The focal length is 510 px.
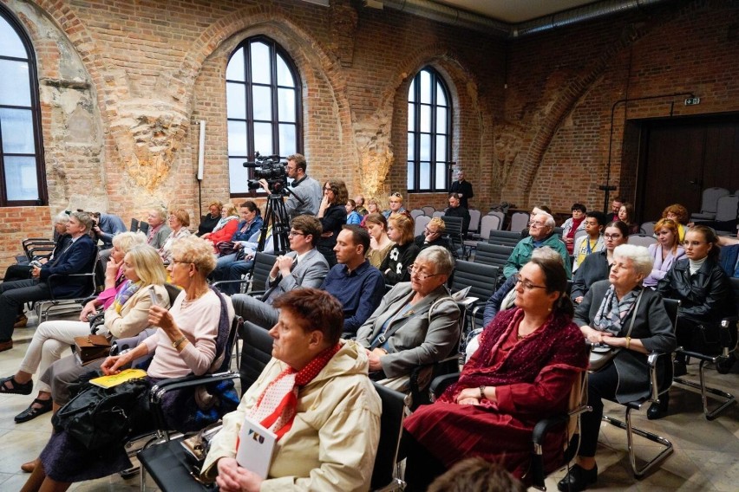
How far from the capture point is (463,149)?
12.1 m

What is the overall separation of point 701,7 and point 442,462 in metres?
10.5

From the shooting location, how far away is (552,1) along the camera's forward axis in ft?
32.7

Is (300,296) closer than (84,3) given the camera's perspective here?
Yes

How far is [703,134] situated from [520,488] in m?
11.0

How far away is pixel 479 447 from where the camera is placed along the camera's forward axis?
1.99 m

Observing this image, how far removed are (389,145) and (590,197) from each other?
4.54 meters

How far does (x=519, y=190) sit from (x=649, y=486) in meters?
10.1

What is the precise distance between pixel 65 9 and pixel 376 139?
543cm

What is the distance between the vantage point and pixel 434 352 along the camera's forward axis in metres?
2.53

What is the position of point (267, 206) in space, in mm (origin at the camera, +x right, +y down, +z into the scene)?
(-1091, -422, 5480)

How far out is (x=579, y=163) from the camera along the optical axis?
36.7ft

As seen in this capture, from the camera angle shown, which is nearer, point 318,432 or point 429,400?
point 318,432

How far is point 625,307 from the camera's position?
291cm

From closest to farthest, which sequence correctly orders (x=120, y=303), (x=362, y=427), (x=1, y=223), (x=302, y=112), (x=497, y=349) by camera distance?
(x=362, y=427)
(x=497, y=349)
(x=120, y=303)
(x=1, y=223)
(x=302, y=112)

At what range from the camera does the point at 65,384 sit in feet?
9.12

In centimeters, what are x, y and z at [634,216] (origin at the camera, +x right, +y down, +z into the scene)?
(561, -63, 1084)

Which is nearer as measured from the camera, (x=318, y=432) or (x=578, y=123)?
(x=318, y=432)

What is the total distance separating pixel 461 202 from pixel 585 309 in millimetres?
7540

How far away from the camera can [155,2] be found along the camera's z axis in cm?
763

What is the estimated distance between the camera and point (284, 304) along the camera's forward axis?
175 cm

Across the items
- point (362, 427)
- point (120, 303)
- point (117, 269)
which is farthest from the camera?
point (117, 269)

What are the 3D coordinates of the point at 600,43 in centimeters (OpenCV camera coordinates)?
(475, -416, 1052)
